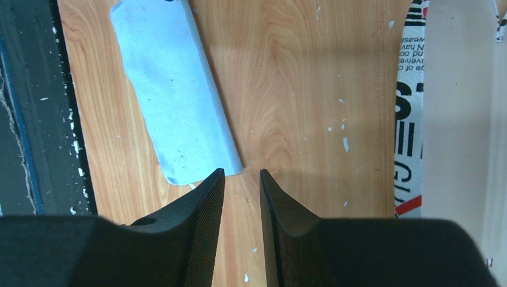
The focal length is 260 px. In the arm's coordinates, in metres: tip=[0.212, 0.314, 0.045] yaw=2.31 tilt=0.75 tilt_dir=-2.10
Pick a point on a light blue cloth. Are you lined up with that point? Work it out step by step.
Light blue cloth: at (166, 67)
Going straight down, the gripper lands at: (254, 164)
Error right in the picture ≈ -0.065 m
Error up in the picture ≈ 0.066 m
Picture right, in the arm's axes = (cos(yaw), sin(yaw)) = (cos(2.31), sin(2.31)) = (-0.674, 0.739)
Picture up, in the arm's axes = (-sin(yaw), cos(yaw)) = (-0.739, -0.674)
Move = error right * picture right + error up * picture up = -0.065 * (-0.674, 0.739) + 0.066 * (-0.739, -0.674) = (-0.005, -0.093) m
Target = tip + move = (0.212, 0.314) + (-0.005, -0.093) = (0.207, 0.221) m
Distance to move = sqrt((-0.005)^2 + (-0.093)^2) = 0.093 m
Lined up (within 0.02 m)? 0.093 >= 0.02, so no
